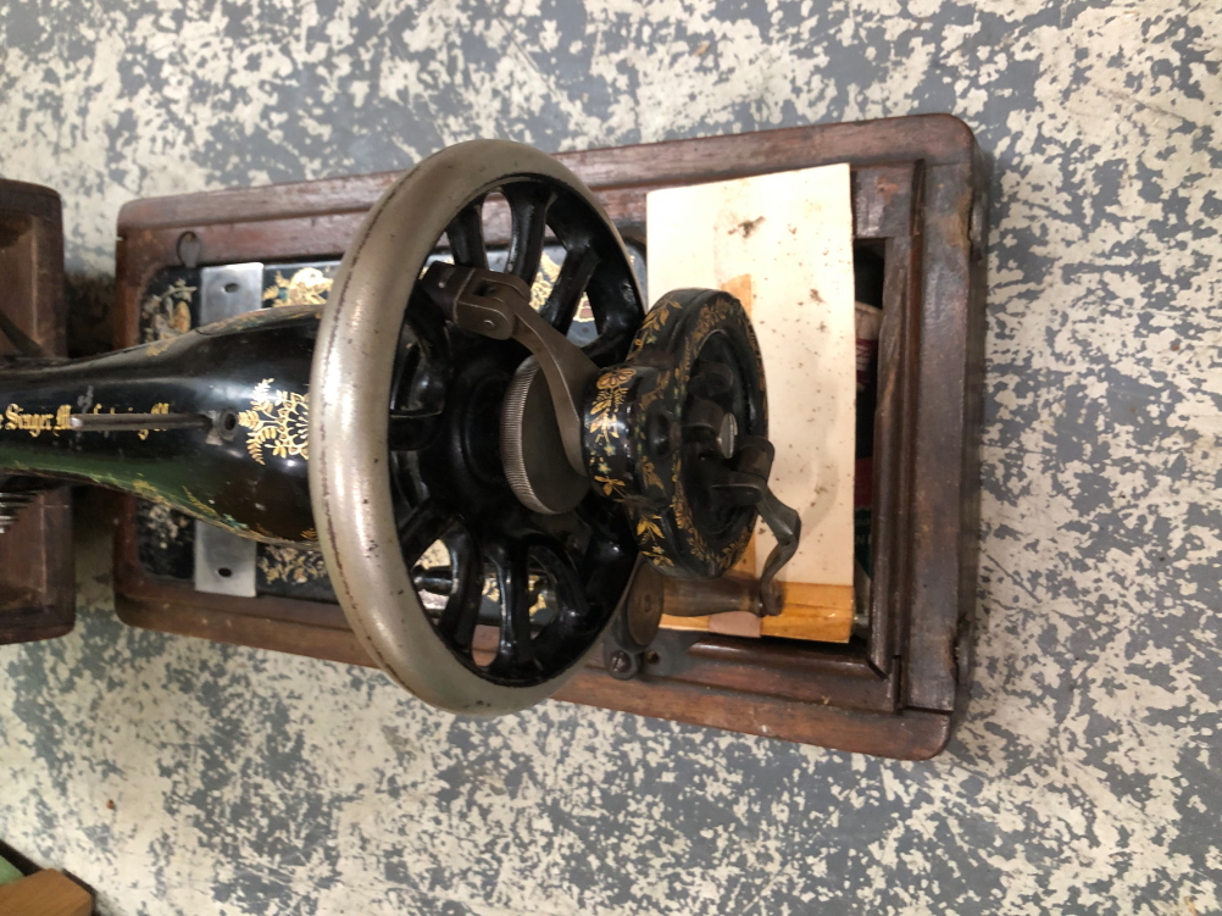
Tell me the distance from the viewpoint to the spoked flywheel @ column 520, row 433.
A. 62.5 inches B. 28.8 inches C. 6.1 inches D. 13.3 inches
D
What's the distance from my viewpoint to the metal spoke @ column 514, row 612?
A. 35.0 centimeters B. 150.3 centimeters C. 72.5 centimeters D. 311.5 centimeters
A
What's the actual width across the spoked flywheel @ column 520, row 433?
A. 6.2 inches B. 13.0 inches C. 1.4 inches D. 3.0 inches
A
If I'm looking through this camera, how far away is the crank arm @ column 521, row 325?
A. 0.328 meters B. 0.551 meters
A
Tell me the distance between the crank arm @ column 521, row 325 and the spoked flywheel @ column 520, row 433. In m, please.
0.031 meters
